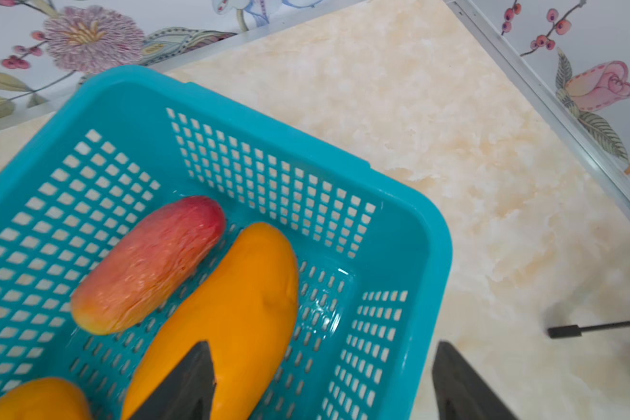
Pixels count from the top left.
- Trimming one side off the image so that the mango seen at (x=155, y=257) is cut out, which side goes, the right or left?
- left
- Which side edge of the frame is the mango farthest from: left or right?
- right
